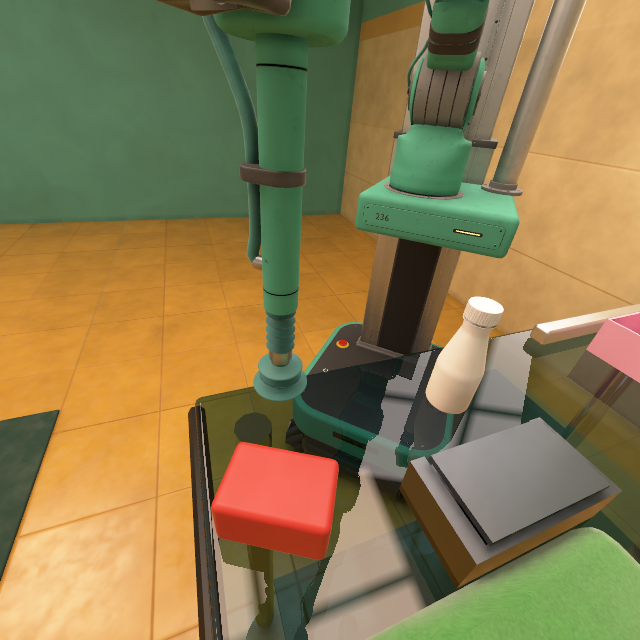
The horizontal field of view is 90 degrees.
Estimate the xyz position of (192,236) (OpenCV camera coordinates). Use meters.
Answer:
(-1.089, -0.713, 2.736)

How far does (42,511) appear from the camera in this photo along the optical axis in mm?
910

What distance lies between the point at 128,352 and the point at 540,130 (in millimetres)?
2192

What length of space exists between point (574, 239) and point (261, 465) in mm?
1748

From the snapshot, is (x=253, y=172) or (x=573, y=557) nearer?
(x=253, y=172)

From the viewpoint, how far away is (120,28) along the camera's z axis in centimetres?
227.5

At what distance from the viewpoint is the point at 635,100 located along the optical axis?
3.899ft

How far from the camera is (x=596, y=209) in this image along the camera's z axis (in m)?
1.35

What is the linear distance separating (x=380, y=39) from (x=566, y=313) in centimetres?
251.4

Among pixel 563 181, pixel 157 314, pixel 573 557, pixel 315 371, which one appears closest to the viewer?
pixel 573 557

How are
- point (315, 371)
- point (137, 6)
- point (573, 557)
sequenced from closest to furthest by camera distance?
1. point (573, 557)
2. point (315, 371)
3. point (137, 6)

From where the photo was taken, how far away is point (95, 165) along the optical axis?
8.671 feet

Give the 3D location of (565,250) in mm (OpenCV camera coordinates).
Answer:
(1137, -322, 1484)

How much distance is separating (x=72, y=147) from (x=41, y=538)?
2.84 meters

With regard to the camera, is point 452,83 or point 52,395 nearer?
point 452,83

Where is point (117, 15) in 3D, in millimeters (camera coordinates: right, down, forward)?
(-1413, -2125, 2237)

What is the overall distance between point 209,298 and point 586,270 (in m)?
1.91

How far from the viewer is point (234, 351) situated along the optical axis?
1544 millimetres

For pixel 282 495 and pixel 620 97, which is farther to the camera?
pixel 620 97

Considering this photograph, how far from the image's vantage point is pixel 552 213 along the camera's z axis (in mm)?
1515

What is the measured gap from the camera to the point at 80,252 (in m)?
2.31

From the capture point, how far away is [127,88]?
245.8cm

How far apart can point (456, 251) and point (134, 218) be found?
9.893ft
